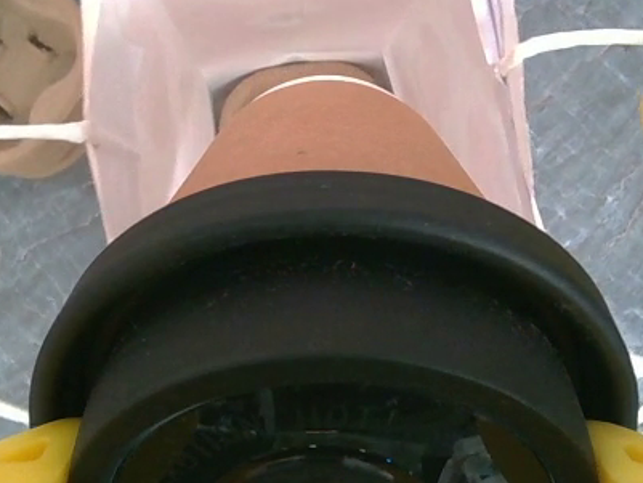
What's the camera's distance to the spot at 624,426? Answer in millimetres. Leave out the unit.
91
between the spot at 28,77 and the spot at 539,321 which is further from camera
spot at 28,77
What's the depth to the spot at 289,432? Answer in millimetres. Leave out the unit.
73
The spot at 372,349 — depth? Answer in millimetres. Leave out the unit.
65
